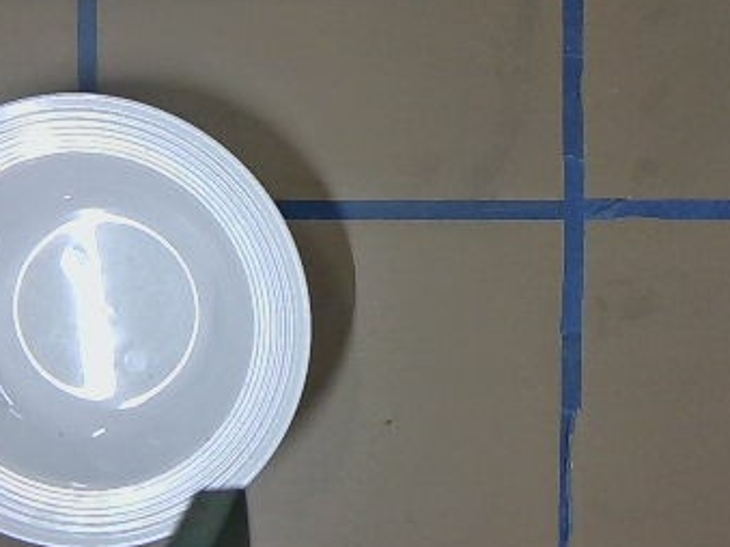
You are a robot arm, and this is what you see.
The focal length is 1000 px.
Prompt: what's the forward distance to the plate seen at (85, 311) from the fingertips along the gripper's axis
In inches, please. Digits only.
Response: 13.4

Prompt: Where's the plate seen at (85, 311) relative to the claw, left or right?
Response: left

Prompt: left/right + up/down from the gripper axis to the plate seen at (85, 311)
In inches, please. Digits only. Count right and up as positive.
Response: [-8.3, -2.5]

